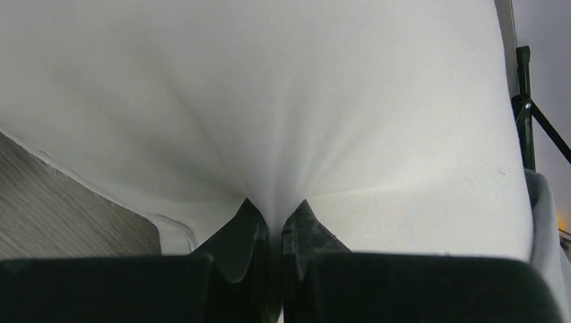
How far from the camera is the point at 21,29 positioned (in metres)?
0.19

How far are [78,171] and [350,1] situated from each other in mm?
167

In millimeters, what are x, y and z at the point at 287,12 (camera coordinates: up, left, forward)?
(74, -1, 188)

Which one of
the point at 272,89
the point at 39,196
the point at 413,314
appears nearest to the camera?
the point at 413,314

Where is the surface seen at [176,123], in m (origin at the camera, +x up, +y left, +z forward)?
(0.018, 0.052, 0.185)

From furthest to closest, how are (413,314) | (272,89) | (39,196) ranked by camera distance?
(39,196) → (272,89) → (413,314)

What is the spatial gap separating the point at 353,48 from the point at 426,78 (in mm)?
43

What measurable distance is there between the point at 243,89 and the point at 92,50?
8.0 cm

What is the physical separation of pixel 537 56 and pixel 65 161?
606 millimetres

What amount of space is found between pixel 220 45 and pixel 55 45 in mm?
86

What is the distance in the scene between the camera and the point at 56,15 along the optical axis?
191mm

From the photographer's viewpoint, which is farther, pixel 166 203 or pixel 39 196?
pixel 39 196

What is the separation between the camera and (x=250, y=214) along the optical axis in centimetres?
11.2

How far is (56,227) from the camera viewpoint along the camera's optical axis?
26.7cm

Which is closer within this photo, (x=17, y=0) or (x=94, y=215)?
(x=17, y=0)

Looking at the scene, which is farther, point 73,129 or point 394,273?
point 73,129

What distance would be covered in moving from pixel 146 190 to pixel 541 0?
549 mm

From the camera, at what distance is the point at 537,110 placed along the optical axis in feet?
1.51

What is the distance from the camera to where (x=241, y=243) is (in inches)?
3.53

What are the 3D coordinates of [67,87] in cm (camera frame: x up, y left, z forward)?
(3.8, 11.1, 19.3)

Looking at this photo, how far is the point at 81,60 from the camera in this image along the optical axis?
0.626 feet

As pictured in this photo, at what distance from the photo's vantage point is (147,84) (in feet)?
0.62

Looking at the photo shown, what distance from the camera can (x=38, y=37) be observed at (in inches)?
7.56
